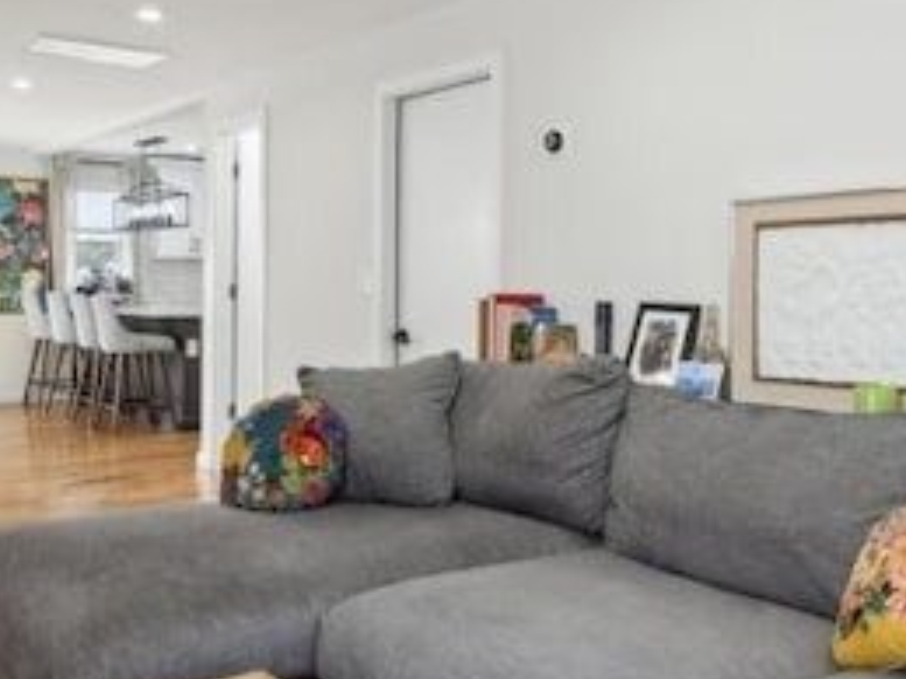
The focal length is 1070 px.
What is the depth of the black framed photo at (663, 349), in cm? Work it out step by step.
Endpoints: (663, 302), (663, 386)
Physical size ≈ 26.7 cm
Size in pixels = 386 - 302 = 84 px
Depth = focal length * physical size / size in pixels = 1070 * 26.7 / 84 = 340.1 cm
